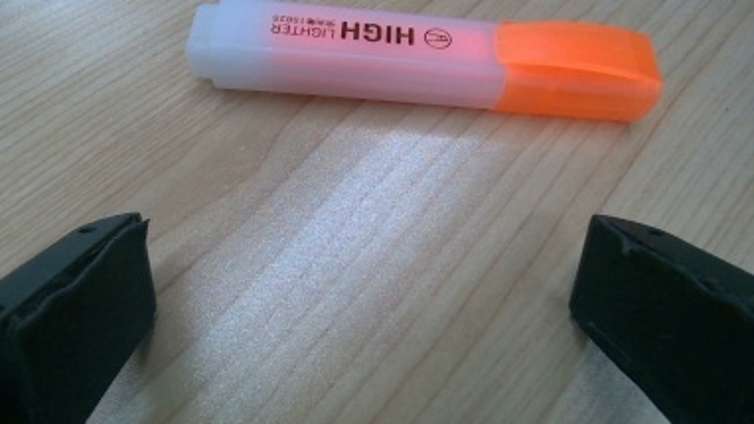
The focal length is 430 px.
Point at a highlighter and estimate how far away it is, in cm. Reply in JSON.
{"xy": [571, 70], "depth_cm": 10.3}
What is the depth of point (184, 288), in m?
0.095
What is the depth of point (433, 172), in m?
0.108
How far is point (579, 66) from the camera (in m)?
0.103
